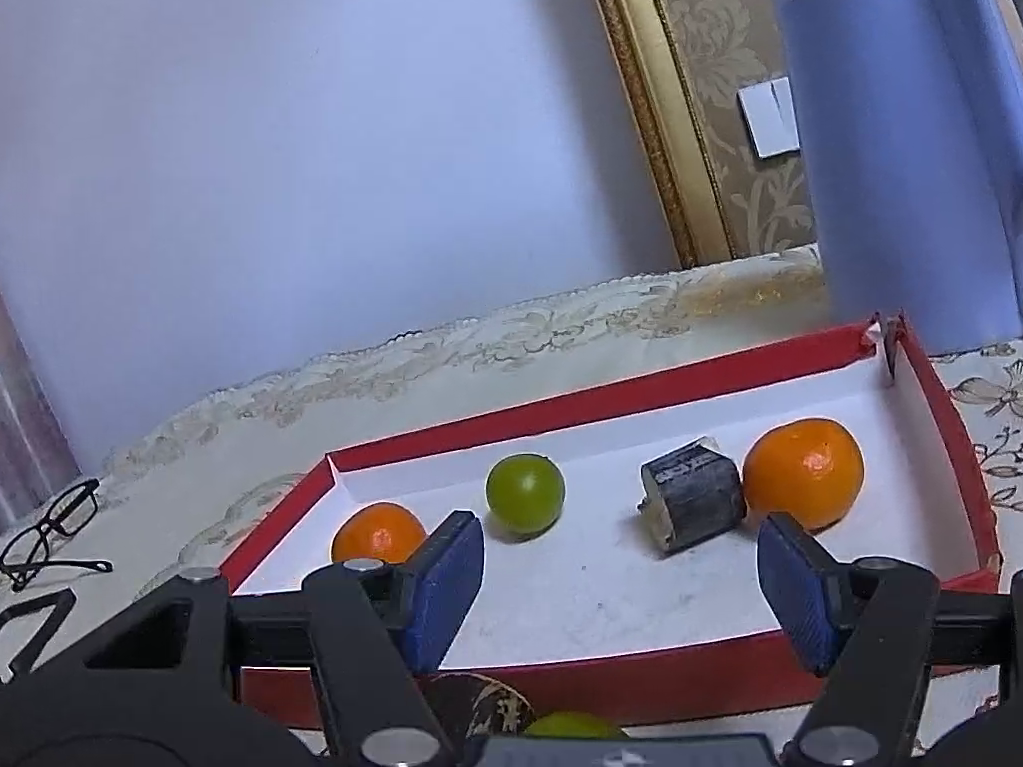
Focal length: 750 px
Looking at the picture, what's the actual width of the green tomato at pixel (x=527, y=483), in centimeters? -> 3.4 cm
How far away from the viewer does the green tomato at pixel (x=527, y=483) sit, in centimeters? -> 31.4 cm
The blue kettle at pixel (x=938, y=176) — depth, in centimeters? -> 33.5 cm
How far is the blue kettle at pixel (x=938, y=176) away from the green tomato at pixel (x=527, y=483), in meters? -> 0.241 m
